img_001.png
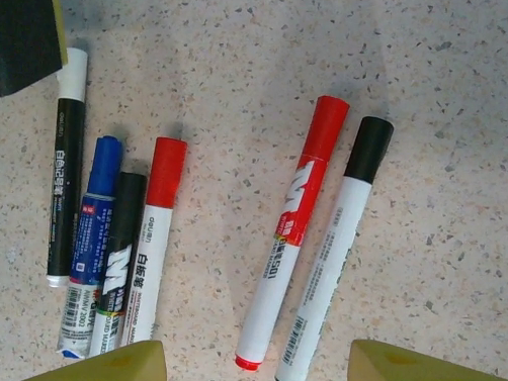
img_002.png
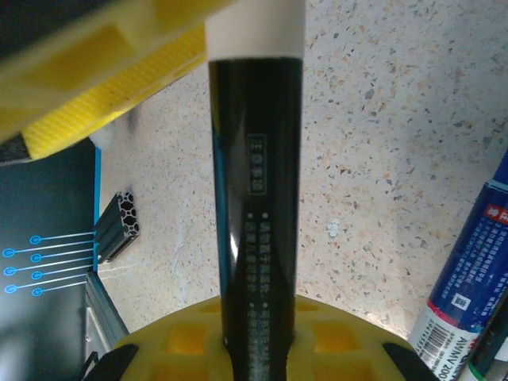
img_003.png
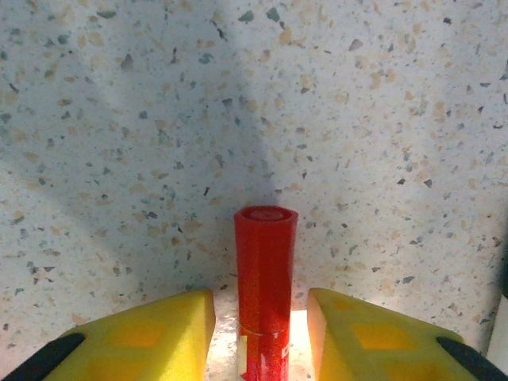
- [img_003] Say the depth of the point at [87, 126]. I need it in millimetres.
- ~79 mm
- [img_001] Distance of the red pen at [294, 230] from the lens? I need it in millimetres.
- ~197 mm
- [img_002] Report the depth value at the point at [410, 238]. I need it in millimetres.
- ~138 mm
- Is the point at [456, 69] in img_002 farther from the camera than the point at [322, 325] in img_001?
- nope
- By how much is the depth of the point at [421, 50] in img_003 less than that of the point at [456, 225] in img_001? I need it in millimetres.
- 110 mm
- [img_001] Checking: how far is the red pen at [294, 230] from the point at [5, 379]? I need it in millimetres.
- ~218 mm
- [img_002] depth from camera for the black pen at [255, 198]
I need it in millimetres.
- ~54 mm
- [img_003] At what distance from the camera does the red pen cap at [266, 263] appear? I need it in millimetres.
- ~80 mm
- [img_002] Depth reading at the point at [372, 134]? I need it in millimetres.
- ~149 mm
